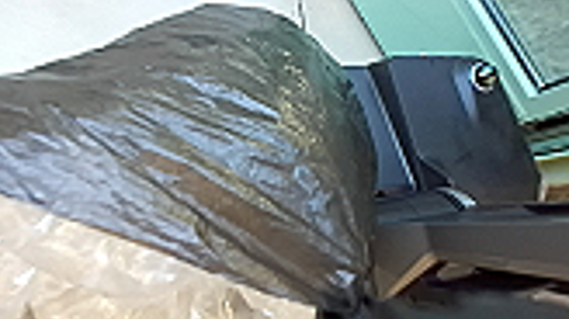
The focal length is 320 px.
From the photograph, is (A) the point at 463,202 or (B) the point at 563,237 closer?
(B) the point at 563,237

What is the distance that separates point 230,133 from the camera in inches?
5.66

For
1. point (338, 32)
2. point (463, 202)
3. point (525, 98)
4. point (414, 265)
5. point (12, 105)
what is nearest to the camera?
point (12, 105)

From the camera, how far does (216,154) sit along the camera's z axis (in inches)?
5.44

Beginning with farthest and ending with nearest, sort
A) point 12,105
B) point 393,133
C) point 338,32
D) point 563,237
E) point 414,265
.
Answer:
point 338,32
point 393,133
point 414,265
point 563,237
point 12,105

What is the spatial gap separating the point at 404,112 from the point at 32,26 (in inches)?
32.04

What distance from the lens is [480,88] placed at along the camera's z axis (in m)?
0.58

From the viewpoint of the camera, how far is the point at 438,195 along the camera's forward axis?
16.19 inches

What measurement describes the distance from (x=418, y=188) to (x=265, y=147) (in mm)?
438

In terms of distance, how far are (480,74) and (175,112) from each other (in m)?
0.62

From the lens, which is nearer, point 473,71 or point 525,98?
point 473,71

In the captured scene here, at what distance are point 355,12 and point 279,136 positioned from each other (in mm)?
896

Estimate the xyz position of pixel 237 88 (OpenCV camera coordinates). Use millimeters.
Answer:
(-23, -35, 156)

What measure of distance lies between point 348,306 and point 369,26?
0.91m

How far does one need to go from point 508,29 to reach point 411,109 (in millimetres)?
456

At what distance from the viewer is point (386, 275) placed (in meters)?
0.30

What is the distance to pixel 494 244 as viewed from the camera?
20.4cm

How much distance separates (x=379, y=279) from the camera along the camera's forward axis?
0.31 m

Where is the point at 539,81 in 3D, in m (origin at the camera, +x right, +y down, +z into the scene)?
(0.596, -0.183, 0.736)

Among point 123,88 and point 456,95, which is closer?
point 123,88

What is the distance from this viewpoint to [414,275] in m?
0.28

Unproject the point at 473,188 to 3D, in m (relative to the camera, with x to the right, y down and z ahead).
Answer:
(0.311, 0.049, 0.517)

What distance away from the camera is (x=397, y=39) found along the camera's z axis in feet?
2.96
